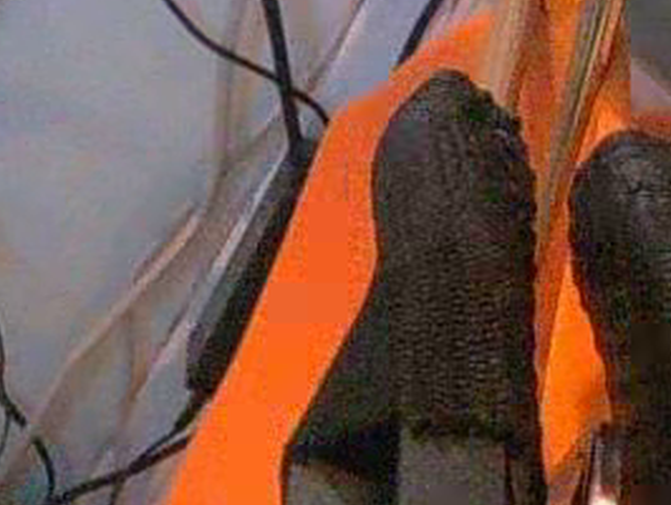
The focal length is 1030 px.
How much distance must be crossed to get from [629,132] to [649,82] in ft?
0.59

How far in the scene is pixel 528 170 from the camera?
0.09 meters

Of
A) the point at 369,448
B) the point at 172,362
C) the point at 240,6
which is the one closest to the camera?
the point at 369,448

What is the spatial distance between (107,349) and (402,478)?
0.54 meters

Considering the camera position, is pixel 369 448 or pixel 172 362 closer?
pixel 369 448

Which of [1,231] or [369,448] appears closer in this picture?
[369,448]

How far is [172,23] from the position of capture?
19.64 inches

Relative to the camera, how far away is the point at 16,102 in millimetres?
522

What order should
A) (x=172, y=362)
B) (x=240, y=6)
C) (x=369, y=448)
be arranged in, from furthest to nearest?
(x=172, y=362), (x=240, y=6), (x=369, y=448)

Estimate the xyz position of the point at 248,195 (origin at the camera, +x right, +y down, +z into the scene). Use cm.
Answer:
(-4.4, -3.0, 54.1)

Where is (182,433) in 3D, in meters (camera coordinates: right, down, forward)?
(-0.078, 0.094, 0.574)

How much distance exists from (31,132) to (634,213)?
48.2 centimetres

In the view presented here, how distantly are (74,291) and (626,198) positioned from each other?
51.3 centimetres

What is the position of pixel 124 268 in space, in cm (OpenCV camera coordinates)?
(-10.9, 0.7, 56.6)

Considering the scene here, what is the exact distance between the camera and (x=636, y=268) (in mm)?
79

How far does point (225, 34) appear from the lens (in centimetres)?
50.0

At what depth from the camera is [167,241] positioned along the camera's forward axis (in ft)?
1.83

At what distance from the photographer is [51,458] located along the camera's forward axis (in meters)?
0.61

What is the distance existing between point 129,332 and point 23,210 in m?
0.09

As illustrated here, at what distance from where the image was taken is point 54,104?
1.710 feet

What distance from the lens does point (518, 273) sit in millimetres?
78

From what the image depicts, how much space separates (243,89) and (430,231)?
1.453ft
